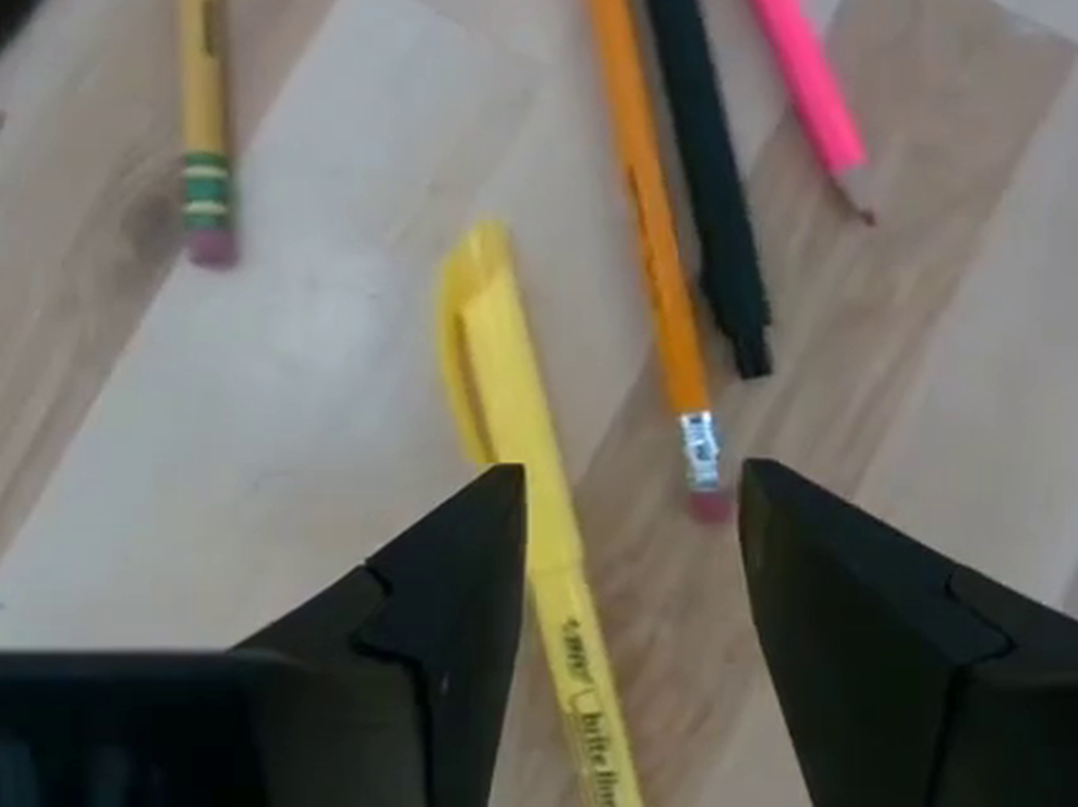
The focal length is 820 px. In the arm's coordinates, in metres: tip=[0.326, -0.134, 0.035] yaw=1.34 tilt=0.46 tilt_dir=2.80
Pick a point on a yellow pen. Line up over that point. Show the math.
Yellow pen: pixel (552, 514)
Going straight down, the gripper lands at: (603, 487)
Error right in the image ≈ -0.009 m
Error up in the image ≈ -0.004 m
Image right, in the arm's axes = (cos(yaw), sin(yaw)) = (cos(1.34), sin(1.34)) = (0.229, 0.973)
Image up, in the arm's axes = (-sin(yaw), cos(yaw)) = (-0.973, 0.229)
Move = error right × image right + error up × image up = -0.009 × (0.229, 0.973) + (-0.004) × (-0.973, 0.229) = (0.002, -0.010) m
Goal = tip + move = (0.326, -0.134) + (0.002, -0.010) = (0.328, -0.144) m
Length of the move = √(0.002² + (-0.010)²) = 0.010 m
Lined up before the move (within 0.02 m)? 0.010 < 0.02, so yes
